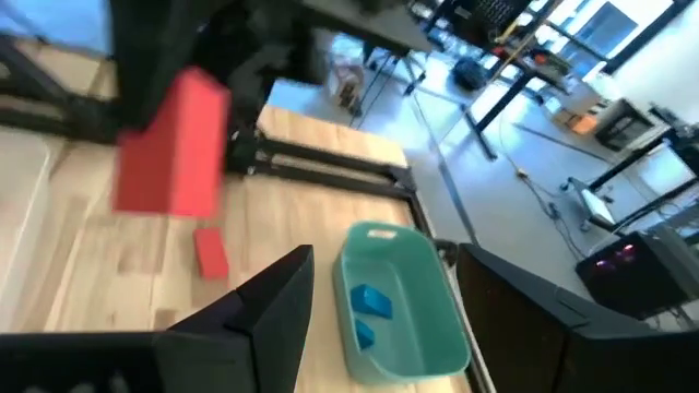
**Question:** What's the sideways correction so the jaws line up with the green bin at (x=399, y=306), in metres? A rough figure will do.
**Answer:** Right: 0.05 metres

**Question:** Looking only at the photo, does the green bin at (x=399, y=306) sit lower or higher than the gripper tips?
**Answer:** Lower

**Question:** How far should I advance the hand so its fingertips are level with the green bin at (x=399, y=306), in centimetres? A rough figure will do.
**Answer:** Roughly 34 centimetres

